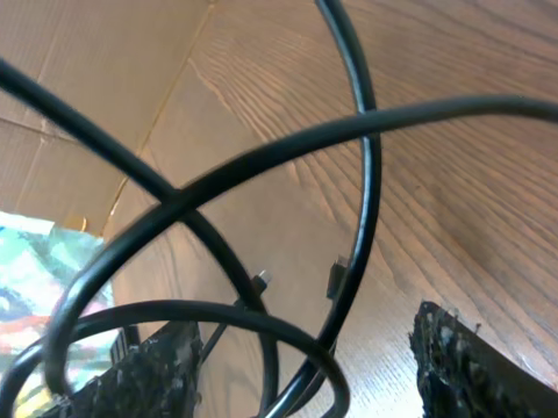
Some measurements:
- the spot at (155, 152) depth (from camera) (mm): 785
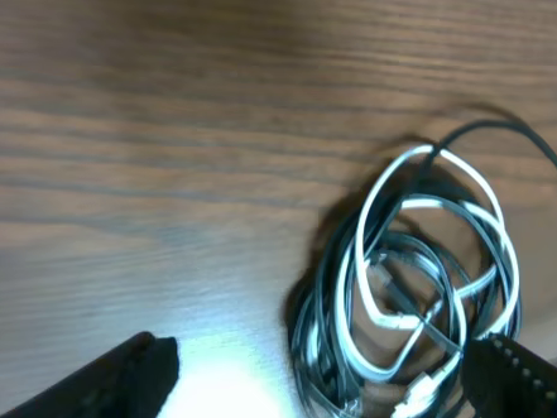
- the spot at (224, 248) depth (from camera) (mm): 209
